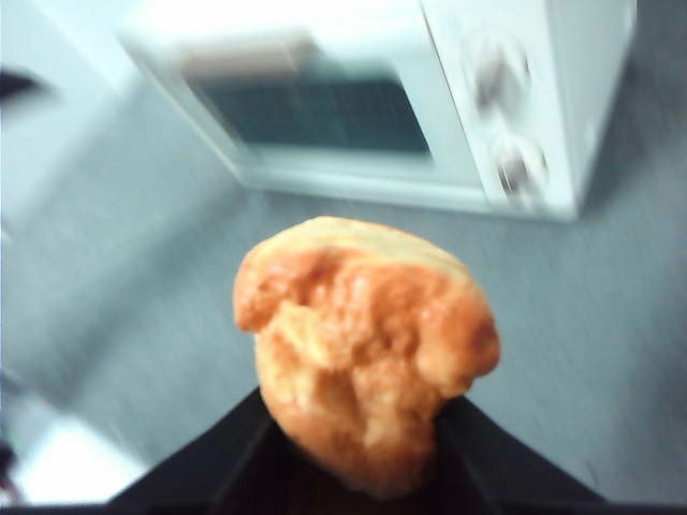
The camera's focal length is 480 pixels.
Q: Estimate the depth separation of the oven at pixel (430,97) relative to the golden-orange bread at pixel (366,337).
A: 232 millimetres
Q: How far into the scene is the spot at (546,254), counting from the camera?
A: 372 millimetres
Q: For this image, determine the depth of the spot at (386,123).
A: 363 millimetres
Q: How far away from the viewer does the spot at (667,24) sit?
A: 441 millimetres
Q: What depth does the camera see the spot at (342,104) at?
A: 372 millimetres
Q: the spot at (279,451) further than 60 millimetres from cam
Write 1 for yes and 0 for no.
A: 1
